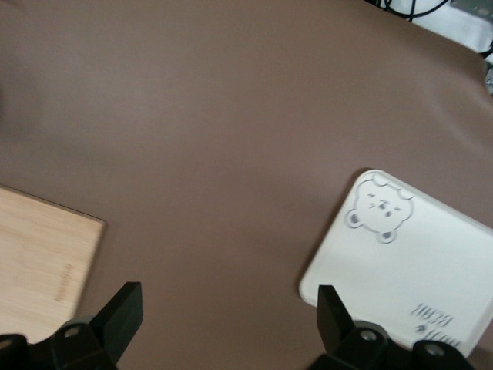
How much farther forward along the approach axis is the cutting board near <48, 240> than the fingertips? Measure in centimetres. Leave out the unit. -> 30.8
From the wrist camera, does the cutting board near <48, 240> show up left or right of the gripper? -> left
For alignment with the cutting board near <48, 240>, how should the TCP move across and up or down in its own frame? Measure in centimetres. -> 31.2 to the left, then 5.0 down
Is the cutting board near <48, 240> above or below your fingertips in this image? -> above
